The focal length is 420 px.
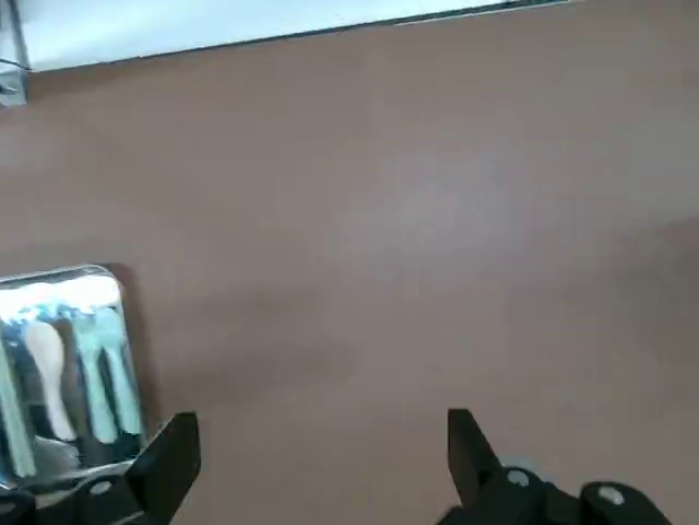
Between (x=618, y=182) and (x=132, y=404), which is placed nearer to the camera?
(x=132, y=404)

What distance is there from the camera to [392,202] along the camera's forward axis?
0.539 m

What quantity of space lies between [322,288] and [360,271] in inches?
2.07

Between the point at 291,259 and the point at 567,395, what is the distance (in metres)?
0.405

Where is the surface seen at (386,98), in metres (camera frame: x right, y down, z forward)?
(0.045, -0.210, 0.536)

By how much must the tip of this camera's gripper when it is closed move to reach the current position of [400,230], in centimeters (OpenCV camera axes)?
(7.1, -9.8, 38.5)

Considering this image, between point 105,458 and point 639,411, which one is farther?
point 639,411

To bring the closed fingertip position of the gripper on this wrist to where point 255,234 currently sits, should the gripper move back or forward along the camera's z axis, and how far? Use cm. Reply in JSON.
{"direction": "forward", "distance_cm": 37.5}

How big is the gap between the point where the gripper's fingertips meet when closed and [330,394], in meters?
0.400

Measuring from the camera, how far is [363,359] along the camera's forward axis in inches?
21.30

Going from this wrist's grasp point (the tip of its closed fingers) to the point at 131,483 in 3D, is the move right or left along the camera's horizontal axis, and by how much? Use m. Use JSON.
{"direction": "left", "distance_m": 0.046}

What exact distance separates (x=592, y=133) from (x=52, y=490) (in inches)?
32.33

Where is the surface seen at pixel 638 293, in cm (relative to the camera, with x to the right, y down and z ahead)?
(38.3, 3.9, 55.9)

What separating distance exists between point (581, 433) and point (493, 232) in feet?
0.964

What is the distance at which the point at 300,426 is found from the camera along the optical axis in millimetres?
539

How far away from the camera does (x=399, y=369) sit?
0.544 metres

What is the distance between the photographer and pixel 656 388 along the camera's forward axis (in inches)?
22.16

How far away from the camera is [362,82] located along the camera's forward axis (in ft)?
1.750

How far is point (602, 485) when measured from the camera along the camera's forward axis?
0.305ft

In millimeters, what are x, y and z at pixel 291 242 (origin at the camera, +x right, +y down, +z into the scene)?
(-75, -28, 533)

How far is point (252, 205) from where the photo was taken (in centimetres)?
53.0

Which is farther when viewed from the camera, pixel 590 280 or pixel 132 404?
pixel 590 280

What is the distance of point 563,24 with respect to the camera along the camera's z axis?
0.546 m

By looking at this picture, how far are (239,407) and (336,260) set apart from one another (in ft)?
0.730

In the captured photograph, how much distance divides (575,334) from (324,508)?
1.305 ft
